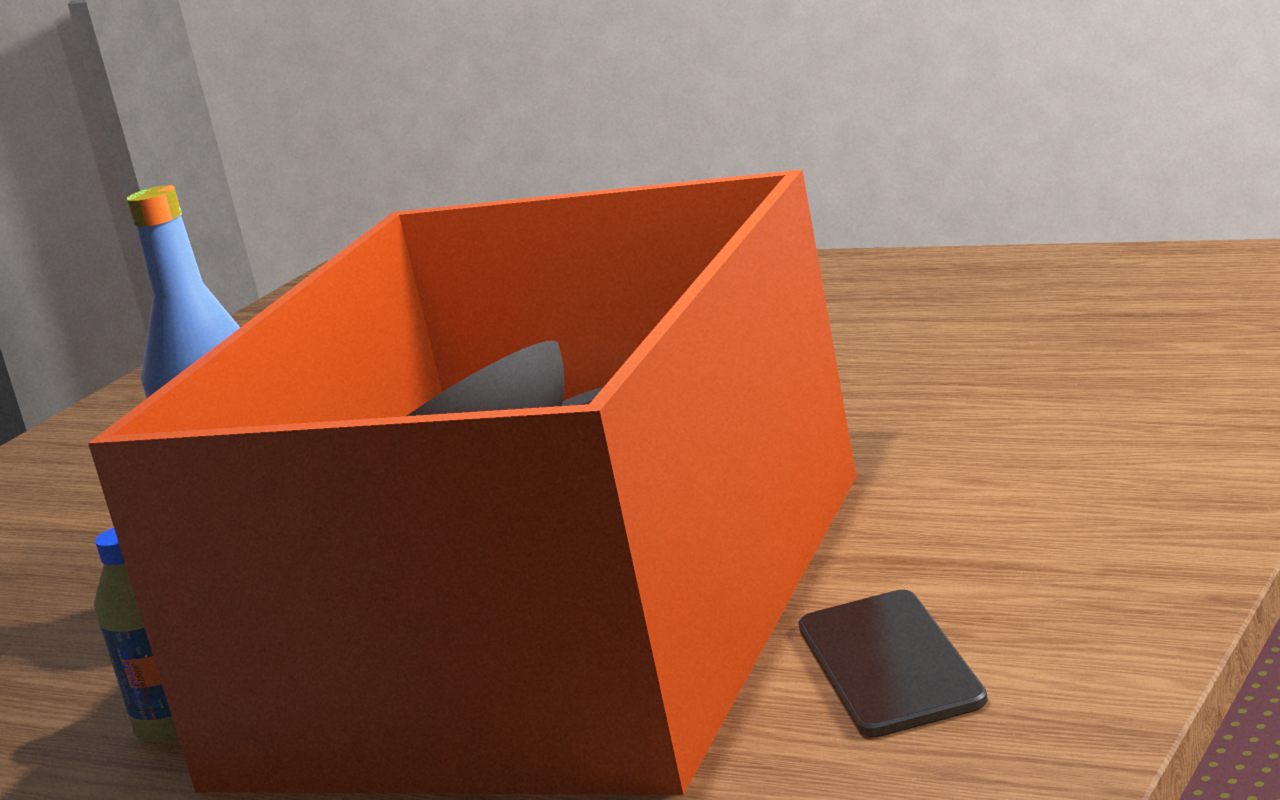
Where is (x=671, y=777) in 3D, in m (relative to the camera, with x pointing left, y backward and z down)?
(-0.017, -1.139, 0.198)

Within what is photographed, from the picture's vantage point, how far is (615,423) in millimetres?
1084

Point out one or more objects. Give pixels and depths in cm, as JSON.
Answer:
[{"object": "phone", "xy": [891, 663], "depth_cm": 121.3}]

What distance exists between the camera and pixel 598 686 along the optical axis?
113.1cm

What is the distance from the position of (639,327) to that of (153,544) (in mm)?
419

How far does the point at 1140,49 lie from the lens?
340.8 cm

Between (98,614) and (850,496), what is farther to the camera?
(850,496)

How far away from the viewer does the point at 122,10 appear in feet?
12.182

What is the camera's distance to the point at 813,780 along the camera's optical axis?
3.705 ft

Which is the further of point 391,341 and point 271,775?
point 391,341

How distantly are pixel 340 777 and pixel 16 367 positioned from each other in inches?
126.21

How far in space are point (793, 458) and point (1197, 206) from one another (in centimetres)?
229.4

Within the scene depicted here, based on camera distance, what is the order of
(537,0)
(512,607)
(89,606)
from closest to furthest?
(512,607) < (89,606) < (537,0)

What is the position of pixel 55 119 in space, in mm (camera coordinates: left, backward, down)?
(1073, -3989, -515)

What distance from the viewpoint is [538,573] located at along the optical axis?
1.115m

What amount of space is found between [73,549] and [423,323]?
344 millimetres

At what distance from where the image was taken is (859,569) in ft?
4.434

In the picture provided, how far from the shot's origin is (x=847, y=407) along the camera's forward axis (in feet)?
5.285
